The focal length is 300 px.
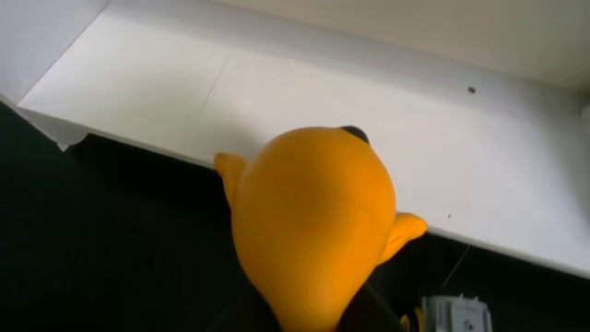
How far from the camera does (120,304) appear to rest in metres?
0.282

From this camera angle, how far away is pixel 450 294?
303mm

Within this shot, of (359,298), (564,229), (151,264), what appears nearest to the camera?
(359,298)

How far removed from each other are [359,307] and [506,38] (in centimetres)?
33.2

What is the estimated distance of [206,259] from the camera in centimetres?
30.5

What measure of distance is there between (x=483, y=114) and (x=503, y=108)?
2.5 centimetres

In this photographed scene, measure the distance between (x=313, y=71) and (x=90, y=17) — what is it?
0.855 feet

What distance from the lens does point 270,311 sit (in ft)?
0.212

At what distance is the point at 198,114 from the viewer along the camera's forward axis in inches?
11.03

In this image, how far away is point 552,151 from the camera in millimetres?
272

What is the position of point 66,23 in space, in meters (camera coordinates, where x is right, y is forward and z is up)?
(-0.233, 0.311, 0.150)

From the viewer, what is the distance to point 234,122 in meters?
0.277

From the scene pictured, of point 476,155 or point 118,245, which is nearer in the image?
point 476,155

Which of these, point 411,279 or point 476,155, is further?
point 411,279

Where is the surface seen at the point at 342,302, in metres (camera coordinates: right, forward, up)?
(0.012, 0.066, -0.030)

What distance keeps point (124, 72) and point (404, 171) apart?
288 mm

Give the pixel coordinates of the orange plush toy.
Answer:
(313, 226)

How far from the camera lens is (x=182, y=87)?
0.295 metres
